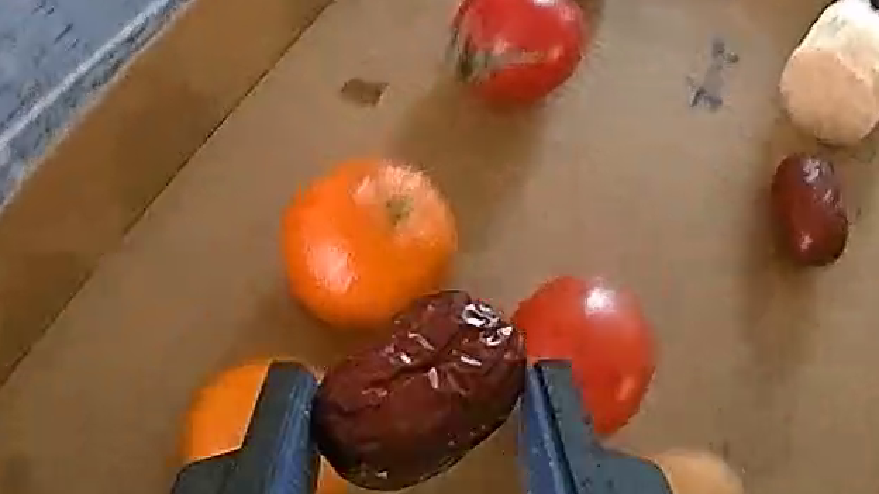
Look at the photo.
If you stood in front of the camera facing into its lens, which hand would be on the side of the red tomato near column 588, row 323: right or left? Format: JSON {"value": "left"}
Does a tool sliding straight from the wrinkled red date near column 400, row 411 to the red tomato near column 588, row 323 move toward the image's right edge? Format: JSON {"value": "yes"}
If the only one of the wrinkled red date and the red tomato near column 588, row 323 left unmoved is the one nearest the lens, is the wrinkled red date left unmoved? Format: JSON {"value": "yes"}
Suppose you trimmed away the right half of the picture. Would most of the shallow cardboard tray near column 862, row 393 remain? Format: JSON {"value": "no"}
